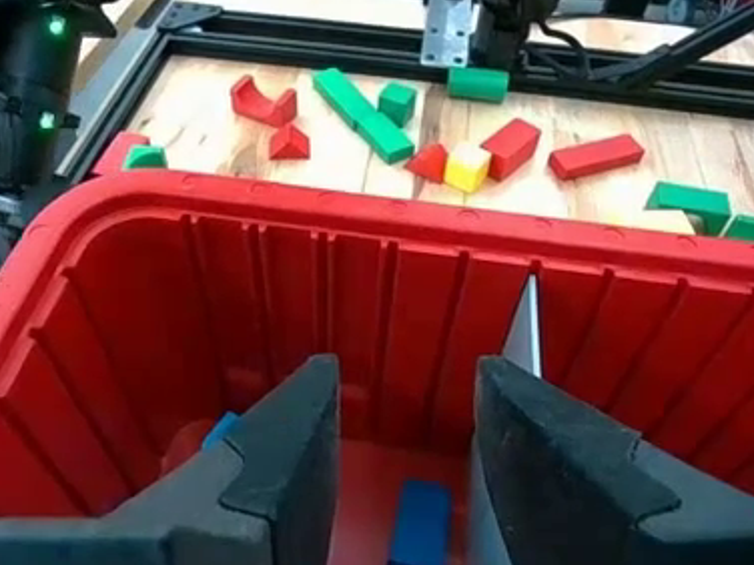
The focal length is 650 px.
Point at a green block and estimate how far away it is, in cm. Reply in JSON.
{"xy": [706, 203], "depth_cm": 55.5}
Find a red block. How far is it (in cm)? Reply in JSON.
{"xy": [594, 157], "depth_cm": 61.2}
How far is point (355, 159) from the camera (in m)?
0.624
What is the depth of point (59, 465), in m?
0.278
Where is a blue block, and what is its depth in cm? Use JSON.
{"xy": [420, 535], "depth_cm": 36.4}
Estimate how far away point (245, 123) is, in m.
0.653
